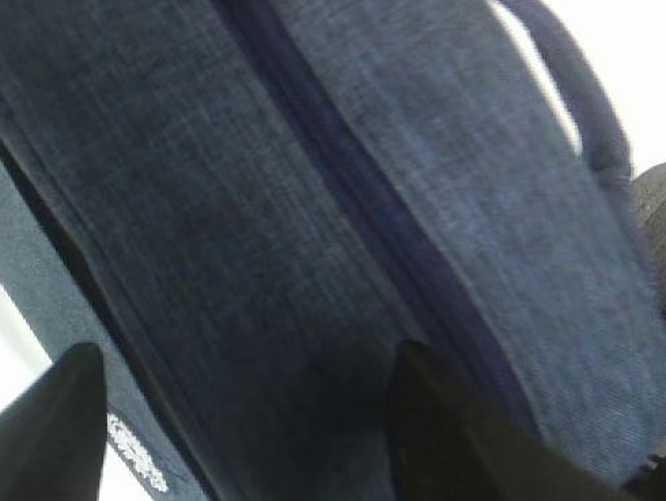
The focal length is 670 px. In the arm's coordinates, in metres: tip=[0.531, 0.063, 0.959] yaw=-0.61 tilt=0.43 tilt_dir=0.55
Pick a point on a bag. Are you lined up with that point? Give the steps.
Bag: at (256, 153)
Going straight down, the gripper lands at: (251, 411)
Error right in the picture ≈ -0.001 m
Error up in the picture ≈ 0.045 m
Picture right, in the arm's axes = (cos(yaw), sin(yaw)) = (cos(-0.61), sin(-0.61)) = (0.820, -0.573)
Picture up, in the arm's axes = (-sin(yaw), cos(yaw)) = (0.573, 0.820)
Move = error right · picture right + error up · picture up = -0.001 · (0.820, -0.573) + 0.045 · (0.573, 0.820) = (0.025, 0.037) m
Target = tip + move = (0.531, 0.063) + (0.025, 0.037) = (0.556, 0.100) m
Distance to move = √(0.025² + 0.037²) = 0.045 m
Lined up (within 0.02 m)? 0.045 ≥ 0.02, so no
